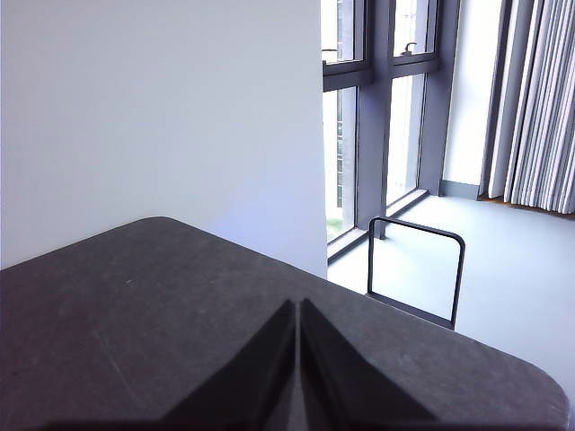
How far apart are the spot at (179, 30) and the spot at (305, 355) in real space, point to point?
Approximately 87.8 centimeters.
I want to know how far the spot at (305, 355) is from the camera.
Approximately 9.6 centimeters.
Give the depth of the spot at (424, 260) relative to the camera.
Approximately 225.0 centimeters.
